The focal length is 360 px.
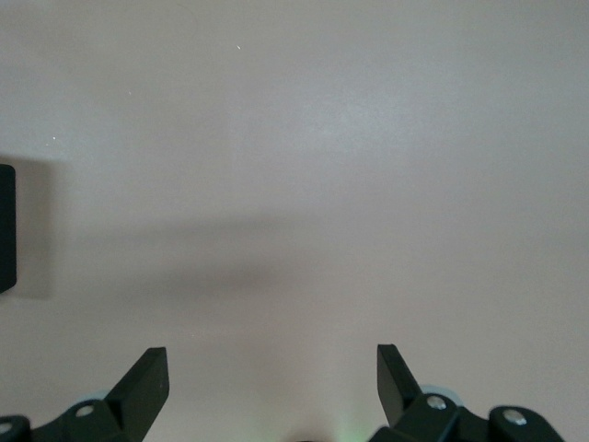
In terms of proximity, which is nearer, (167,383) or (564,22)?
(167,383)

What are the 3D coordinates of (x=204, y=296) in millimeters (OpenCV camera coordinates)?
(-169, 137, 655)

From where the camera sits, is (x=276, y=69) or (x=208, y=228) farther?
(x=208, y=228)

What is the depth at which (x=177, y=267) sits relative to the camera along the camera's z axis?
2.122 feet

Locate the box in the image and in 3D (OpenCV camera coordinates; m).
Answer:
[6,229], at (-0.501, 0.013, 0.609)

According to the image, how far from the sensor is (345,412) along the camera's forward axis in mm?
692

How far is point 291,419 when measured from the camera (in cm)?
69.5

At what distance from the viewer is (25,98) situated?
1.968ft

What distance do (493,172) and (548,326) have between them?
312mm

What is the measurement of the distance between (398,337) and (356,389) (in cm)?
13.3

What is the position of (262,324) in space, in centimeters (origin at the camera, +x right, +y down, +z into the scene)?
(-6.3, 19.0, 66.3)

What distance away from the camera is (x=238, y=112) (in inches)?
23.69

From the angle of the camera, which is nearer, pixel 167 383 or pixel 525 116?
pixel 167 383

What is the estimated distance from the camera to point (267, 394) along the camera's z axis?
2.253 ft

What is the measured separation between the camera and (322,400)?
27.09 inches

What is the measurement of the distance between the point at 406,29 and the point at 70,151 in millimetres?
606

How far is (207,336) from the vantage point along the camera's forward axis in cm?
66.8

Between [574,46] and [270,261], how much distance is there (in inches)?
24.47
